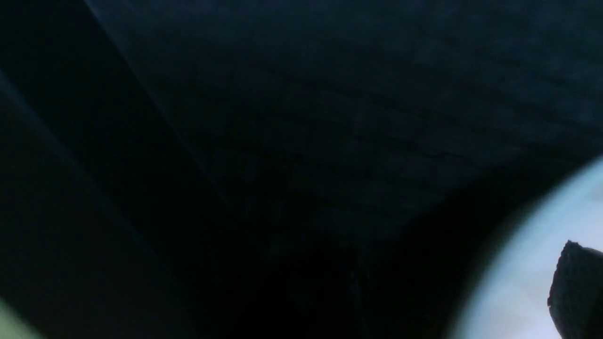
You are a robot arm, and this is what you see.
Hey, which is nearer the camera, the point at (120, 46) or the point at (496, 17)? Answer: point at (120, 46)
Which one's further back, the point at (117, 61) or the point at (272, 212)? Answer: point at (272, 212)
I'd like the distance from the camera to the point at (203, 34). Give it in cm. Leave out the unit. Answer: 9.1
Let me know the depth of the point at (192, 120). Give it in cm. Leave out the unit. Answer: 9.7
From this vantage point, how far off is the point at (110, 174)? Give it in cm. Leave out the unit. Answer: 7.7
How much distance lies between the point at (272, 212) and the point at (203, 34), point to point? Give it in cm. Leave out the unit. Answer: 4.7
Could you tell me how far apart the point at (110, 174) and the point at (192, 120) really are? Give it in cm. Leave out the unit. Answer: 2.5
